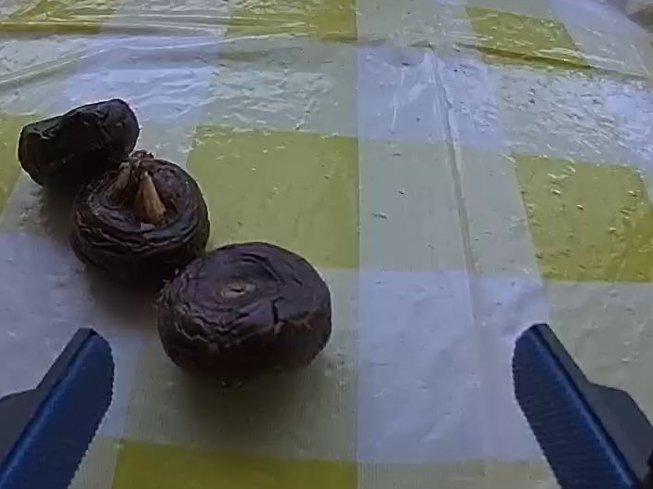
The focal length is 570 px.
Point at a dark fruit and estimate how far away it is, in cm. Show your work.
Pixel: (249, 309)
Opposite edges: (159, 331), (327, 289)
Apparent size = sqrt((327 - 159)^2 + (331 - 289)^2) = 173 px
Real size ≈ 4.0 cm
Distance from the camera = focal length * real size / apparent size = 570 * 4.0 / 173 = 13.2 cm
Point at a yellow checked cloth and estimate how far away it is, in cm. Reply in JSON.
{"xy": [481, 16], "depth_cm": 27.2}
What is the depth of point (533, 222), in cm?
18.0
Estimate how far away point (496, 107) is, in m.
0.220
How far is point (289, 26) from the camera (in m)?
0.249
